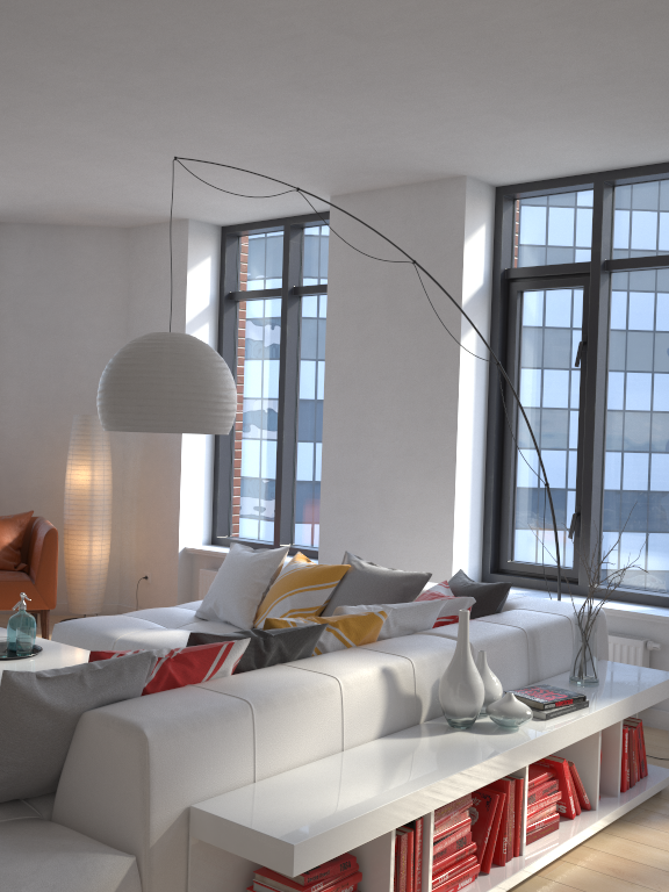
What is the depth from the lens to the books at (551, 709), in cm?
381.7
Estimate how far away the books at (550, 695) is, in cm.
379.9
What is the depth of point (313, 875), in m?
2.864
